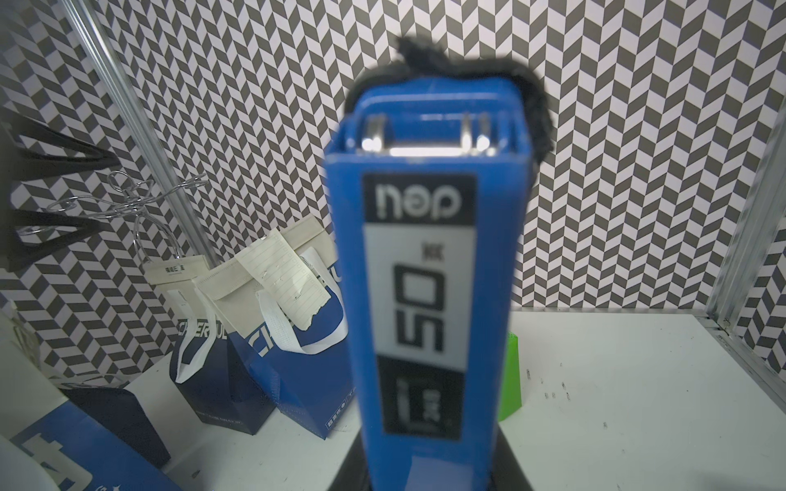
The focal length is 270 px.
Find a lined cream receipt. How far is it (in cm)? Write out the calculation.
Location: (268, 258)
Edges: (269, 293), (303, 263)
Apparent size = √((303 − 269)² + (293 − 263)²) = 45 px
Actual size ≈ 6.6 cm
Distance from the camera = focal length × actual size / apparent size = 270 × 6.6 / 45 = 39.6 cm
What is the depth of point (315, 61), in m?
0.499
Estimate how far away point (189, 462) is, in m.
0.388
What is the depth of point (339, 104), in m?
0.519
